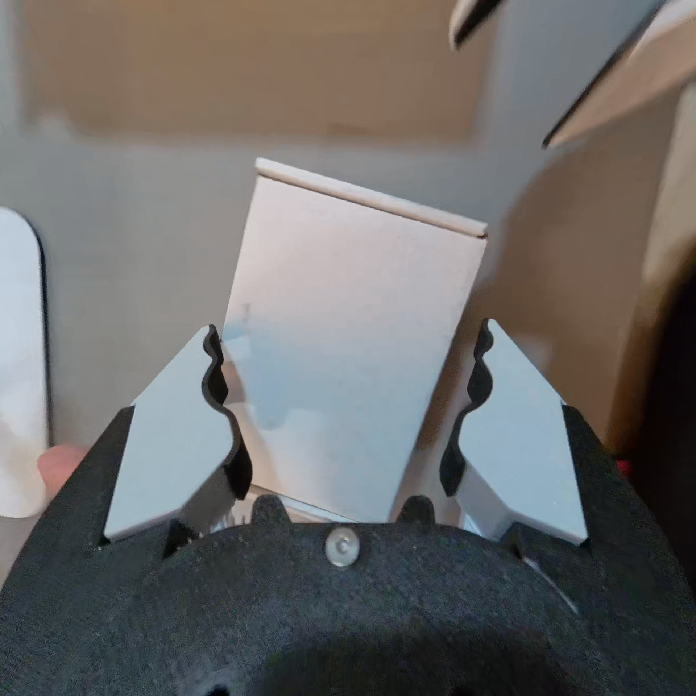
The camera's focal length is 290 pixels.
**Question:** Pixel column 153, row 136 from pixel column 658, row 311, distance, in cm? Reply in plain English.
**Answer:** Taking depth into account, pixel column 153, row 136 and pixel column 658, row 311 are 34.3 centimeters apart.

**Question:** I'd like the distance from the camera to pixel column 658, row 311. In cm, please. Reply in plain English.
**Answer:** The range from the camera to pixel column 658, row 311 is 19.1 centimeters.

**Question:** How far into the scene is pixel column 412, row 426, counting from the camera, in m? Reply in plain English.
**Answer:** The estimated depth of pixel column 412, row 426 from the camera is 0.137 meters.

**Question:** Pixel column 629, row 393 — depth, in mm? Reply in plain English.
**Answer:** From the viewpoint of this photo, pixel column 629, row 393 is 188 millimeters away.

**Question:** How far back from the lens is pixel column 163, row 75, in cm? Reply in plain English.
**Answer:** Pixel column 163, row 75 has a depth from the camera of 17.8 centimeters.

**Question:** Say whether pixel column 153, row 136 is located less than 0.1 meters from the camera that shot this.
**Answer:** No.

